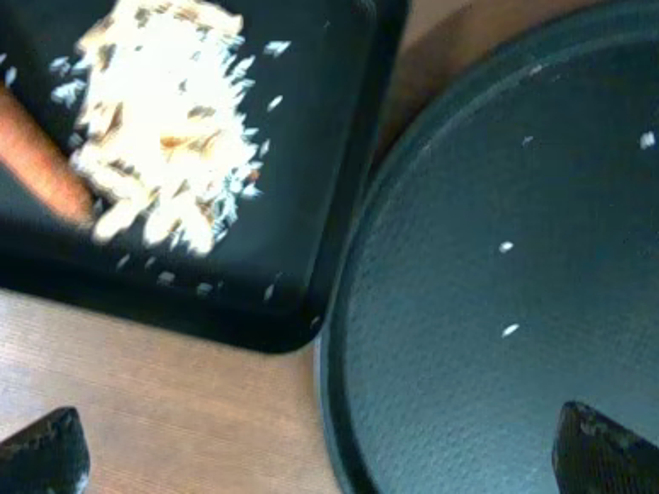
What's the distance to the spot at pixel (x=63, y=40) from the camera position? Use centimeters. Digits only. 26.3
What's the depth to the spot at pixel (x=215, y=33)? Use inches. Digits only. 10.4
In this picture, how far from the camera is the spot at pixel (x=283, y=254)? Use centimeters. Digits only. 28.4
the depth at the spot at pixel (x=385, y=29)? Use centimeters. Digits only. 26.2
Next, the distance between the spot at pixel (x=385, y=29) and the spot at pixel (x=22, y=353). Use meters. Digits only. 0.245
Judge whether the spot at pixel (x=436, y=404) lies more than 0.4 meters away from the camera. No.
